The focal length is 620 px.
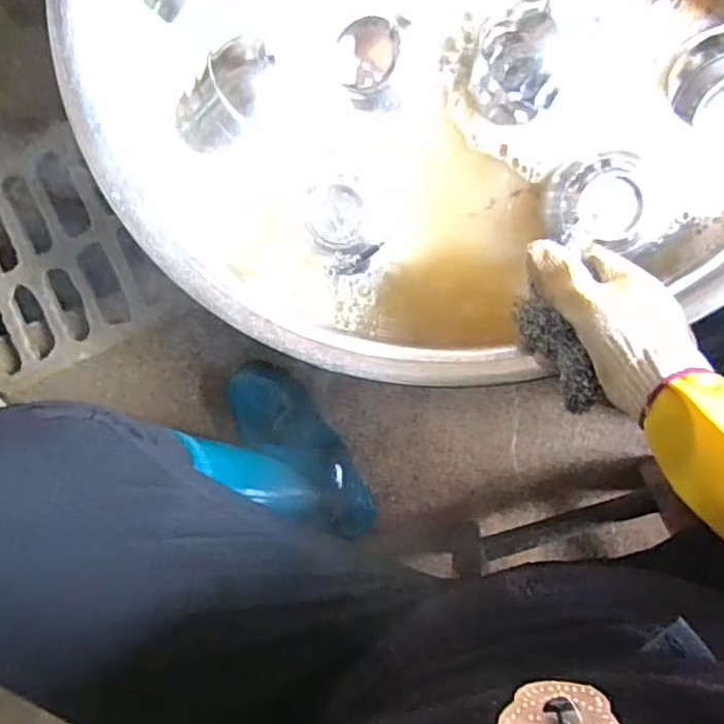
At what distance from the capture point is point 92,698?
33.0 cm

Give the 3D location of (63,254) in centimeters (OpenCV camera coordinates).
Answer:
(-39.2, -14.2, 83.0)

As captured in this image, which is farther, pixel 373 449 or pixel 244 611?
pixel 373 449

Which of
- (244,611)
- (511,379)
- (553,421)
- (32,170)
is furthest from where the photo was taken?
(32,170)

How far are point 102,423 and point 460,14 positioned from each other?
1.519 feet

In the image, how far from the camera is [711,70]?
491 mm

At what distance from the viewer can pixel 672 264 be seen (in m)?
0.52

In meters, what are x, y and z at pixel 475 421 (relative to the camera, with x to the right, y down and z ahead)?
(0.131, 0.068, 0.702)

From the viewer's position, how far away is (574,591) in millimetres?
321

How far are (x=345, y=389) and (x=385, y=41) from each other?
366 mm

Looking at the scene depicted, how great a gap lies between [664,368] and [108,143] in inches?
20.35

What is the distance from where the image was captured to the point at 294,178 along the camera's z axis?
58.4 centimetres

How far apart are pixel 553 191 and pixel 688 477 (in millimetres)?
284

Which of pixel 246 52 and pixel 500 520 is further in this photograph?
pixel 500 520

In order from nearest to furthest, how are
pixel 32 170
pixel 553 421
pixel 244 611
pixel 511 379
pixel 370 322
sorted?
pixel 244 611 → pixel 511 379 → pixel 370 322 → pixel 553 421 → pixel 32 170

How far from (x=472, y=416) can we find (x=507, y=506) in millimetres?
109

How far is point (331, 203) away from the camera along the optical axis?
57.6 centimetres

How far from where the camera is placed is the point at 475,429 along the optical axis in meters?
0.70

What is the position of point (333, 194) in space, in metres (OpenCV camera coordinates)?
(-0.025, -0.156, 0.574)

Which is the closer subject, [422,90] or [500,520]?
[422,90]

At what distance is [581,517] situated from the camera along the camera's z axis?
616mm

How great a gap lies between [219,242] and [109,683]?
38.7cm

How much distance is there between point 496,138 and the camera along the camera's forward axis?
0.55m
